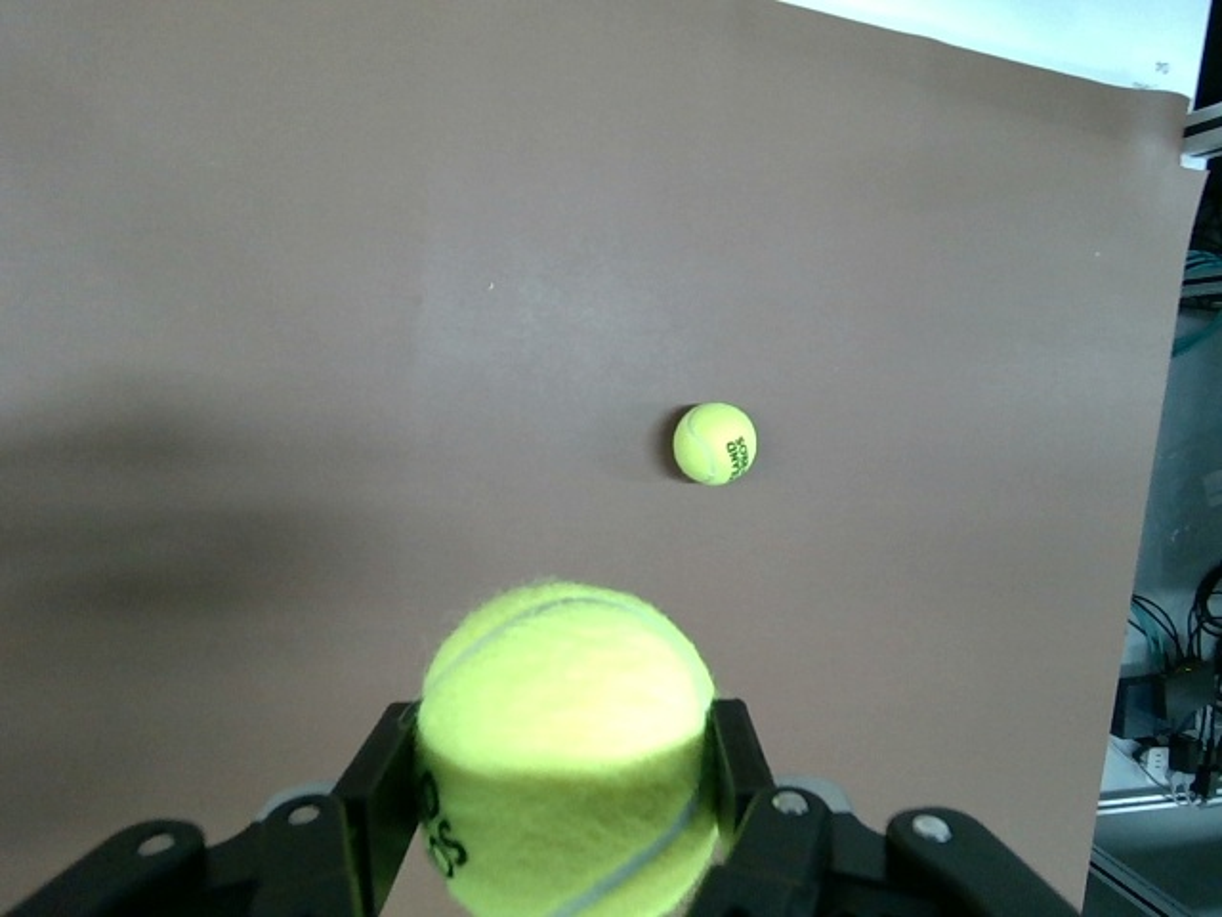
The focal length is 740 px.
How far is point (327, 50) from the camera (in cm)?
52.8
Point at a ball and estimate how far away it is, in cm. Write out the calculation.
Position in the image: (568, 742)
Edge pixels: (417, 749), (705, 749)
Size in pixels = 705 - 417 = 288 px
True size ≈ 5.4 cm
Distance = focal length · true size / size in pixels = 740 · 5.4 / 288 = 13.9 cm
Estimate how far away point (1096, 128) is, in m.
0.717
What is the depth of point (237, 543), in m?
0.552
